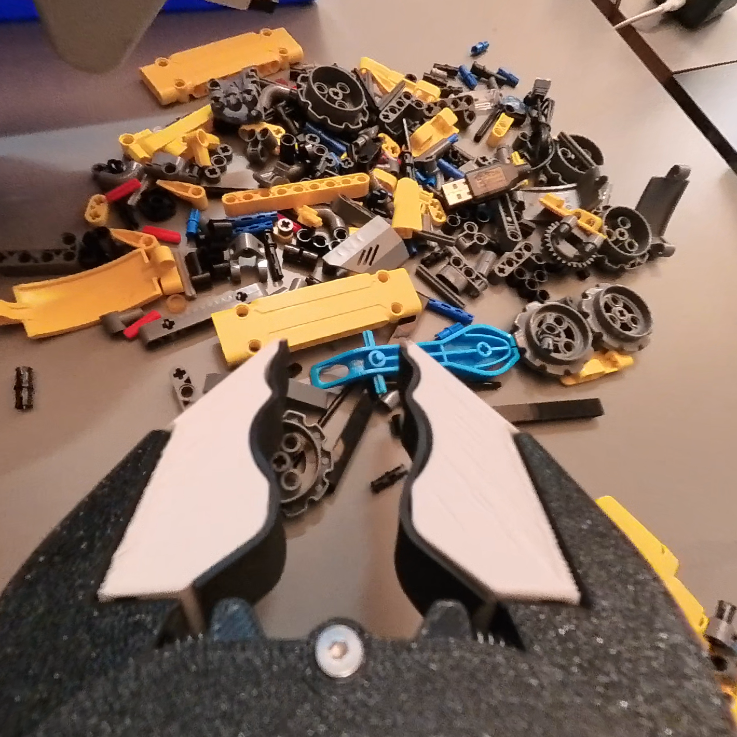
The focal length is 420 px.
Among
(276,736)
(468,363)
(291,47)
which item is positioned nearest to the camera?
(276,736)

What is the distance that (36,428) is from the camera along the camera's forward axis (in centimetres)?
14.9

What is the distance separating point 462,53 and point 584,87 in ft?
0.29

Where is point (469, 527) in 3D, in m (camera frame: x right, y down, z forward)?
(0.017, 0.028, 0.072)

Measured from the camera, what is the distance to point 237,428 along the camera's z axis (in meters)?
0.09

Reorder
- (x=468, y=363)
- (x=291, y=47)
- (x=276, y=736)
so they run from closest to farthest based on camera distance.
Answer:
(x=276, y=736) < (x=468, y=363) < (x=291, y=47)

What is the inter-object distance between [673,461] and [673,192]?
15.3 cm

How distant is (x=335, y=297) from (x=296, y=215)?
55 millimetres

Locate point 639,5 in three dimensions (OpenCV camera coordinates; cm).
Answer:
(22.1, -29.6, 36.8)

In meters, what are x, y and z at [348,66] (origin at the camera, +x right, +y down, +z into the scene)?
(-0.014, -0.183, 0.263)

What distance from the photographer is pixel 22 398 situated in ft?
0.48

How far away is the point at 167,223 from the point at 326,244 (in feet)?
0.24

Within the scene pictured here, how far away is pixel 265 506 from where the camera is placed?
0.242 feet

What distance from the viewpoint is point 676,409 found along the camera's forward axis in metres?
0.22

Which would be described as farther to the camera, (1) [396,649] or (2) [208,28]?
(2) [208,28]

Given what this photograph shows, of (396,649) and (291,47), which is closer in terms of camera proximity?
(396,649)

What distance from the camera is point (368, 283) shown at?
188mm

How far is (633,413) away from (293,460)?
6.62 inches

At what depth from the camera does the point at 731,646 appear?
5.80 inches

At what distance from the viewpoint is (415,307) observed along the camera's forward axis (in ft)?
0.62

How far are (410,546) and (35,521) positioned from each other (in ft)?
0.46

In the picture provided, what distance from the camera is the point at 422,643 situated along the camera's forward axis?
5.2 cm

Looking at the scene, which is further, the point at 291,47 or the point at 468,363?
the point at 291,47
